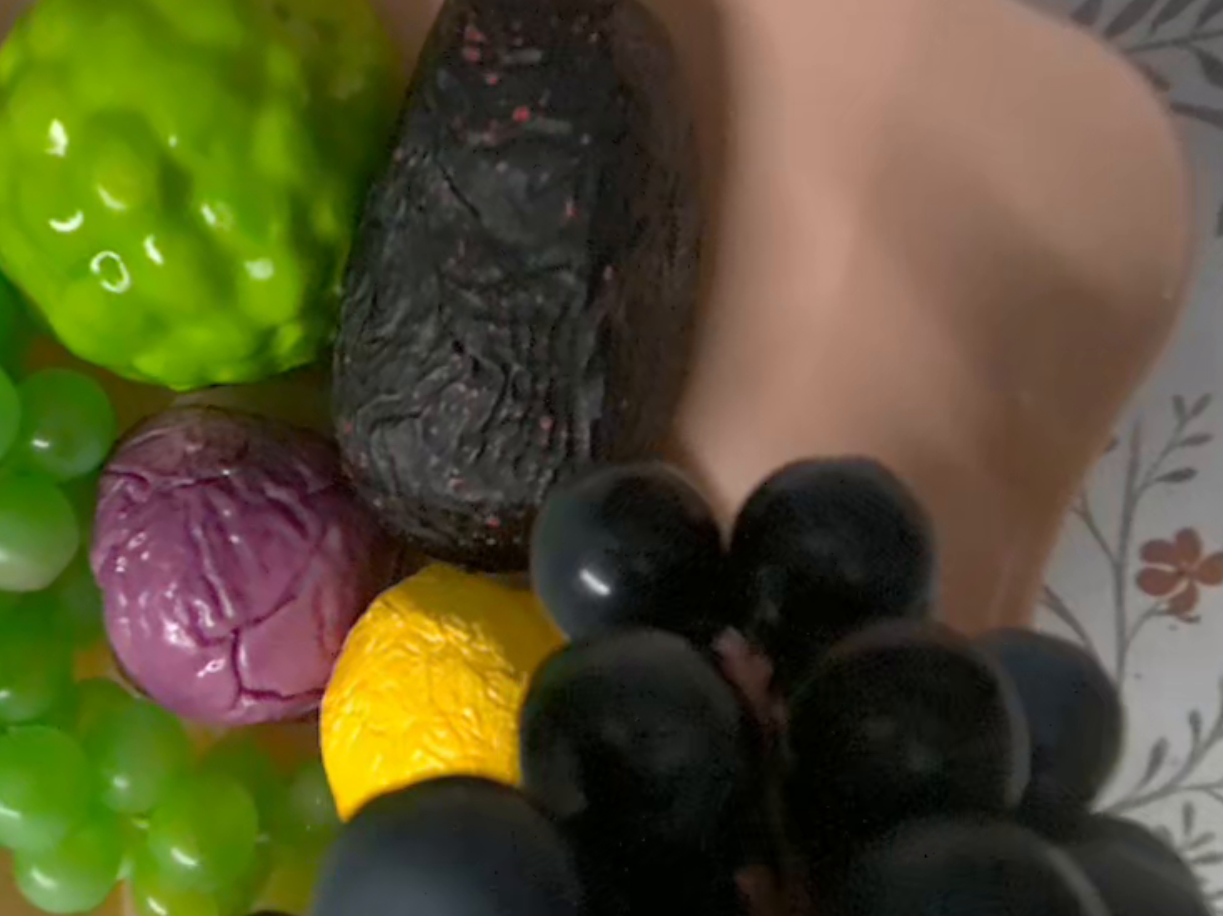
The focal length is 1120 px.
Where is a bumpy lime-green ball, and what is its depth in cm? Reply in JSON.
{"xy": [195, 77], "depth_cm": 15.7}
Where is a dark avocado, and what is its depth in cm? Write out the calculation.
Location: (529, 235)
Opposite edges: (365, 207), (695, 301)
Size in pixels = sqrt((695 - 365)^2 + (301 - 207)^2) = 343 px
Real size: about 5.2 cm
Distance from the camera = focal length * real size / size in pixels = 1120 * 5.2 / 343 = 17.0 cm
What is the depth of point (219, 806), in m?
0.191
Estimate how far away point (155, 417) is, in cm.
19.5
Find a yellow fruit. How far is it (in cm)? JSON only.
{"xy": [450, 638], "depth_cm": 16.4}
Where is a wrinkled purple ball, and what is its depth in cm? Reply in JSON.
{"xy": [240, 555], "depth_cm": 17.9}
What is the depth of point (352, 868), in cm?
7.6
